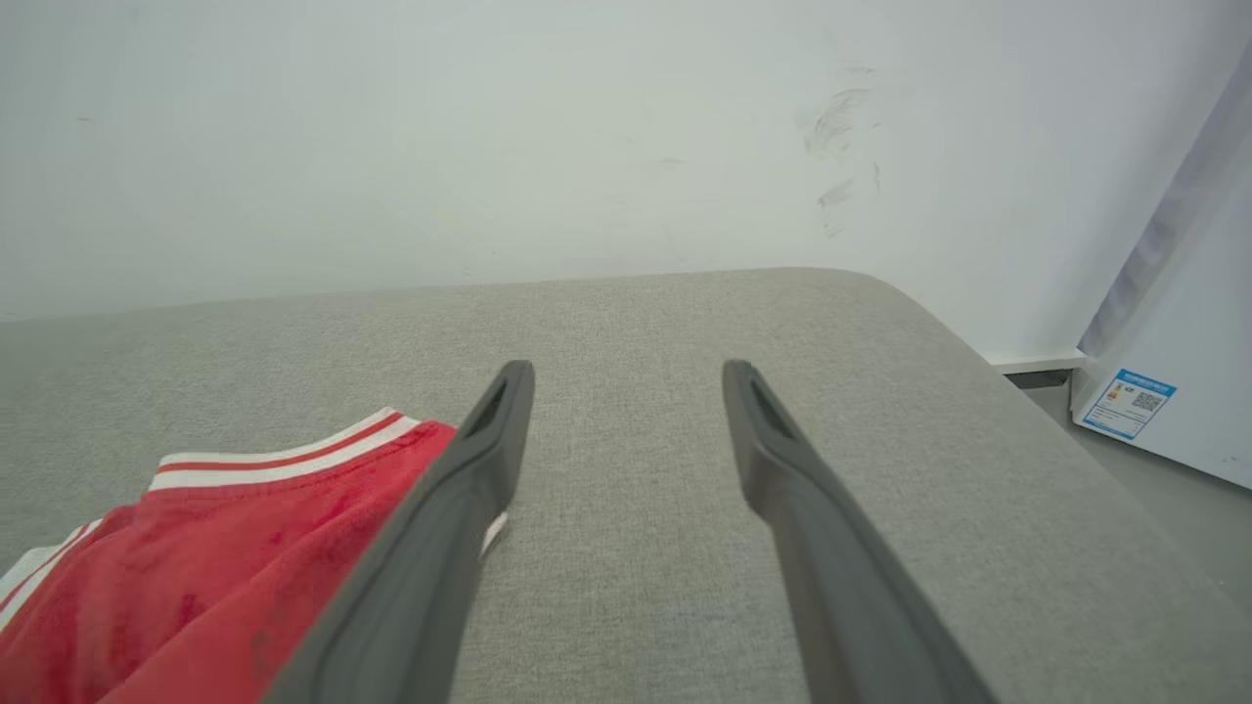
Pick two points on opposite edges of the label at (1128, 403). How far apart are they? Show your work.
True size ≈ 10.2 cm
Edges: (1107, 431), (1149, 378)
Apparent size = √((1149 - 1107)² + (431 - 378)²) = 68 px
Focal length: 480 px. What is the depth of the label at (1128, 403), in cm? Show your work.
Distance from the camera = focal length · true size / apparent size = 480 · 10.2 / 68 = 72.0 cm
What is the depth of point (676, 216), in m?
0.61
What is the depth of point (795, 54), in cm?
51.8
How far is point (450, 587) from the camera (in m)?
0.07
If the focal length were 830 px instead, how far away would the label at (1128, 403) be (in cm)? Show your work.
Distance from the camera = focal length · true size / apparent size = 830 · 10.2 / 68 = 124.5 cm
